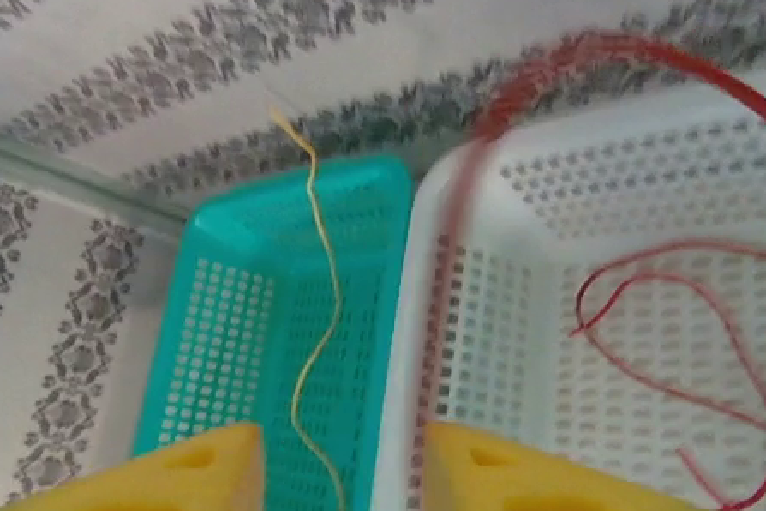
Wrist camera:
<question>Does the white slotted plastic basket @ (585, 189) lie on the left-hand or right-hand side of the gripper?
[a] left
[b] right</question>
<answer>b</answer>
<question>Project the fingertip-to-white slotted plastic basket vector onto the approach axis: how long is it?
[a] 16.0in
[b] 7.5in
[c] 10.9in</question>
<answer>c</answer>
